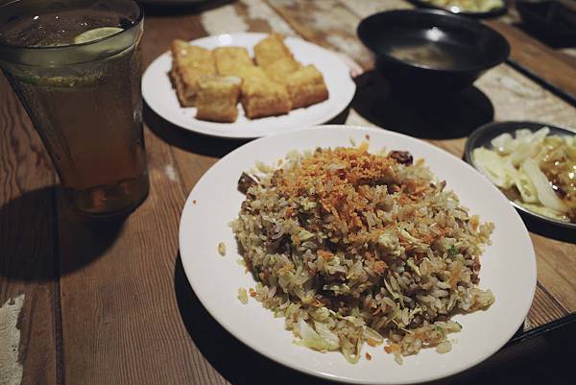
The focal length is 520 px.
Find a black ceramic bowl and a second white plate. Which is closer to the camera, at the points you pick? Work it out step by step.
Black ceramic bowl: at (430, 48), depth: about 50.5 cm
Second white plate: at (244, 125), depth: about 41.6 cm
Comparison: 41.6 < 50.5
Closer to the camera: second white plate
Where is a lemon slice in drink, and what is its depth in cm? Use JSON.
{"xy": [96, 34], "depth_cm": 30.9}
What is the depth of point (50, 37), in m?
0.304
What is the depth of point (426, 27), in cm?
51.7
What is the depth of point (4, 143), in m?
0.406
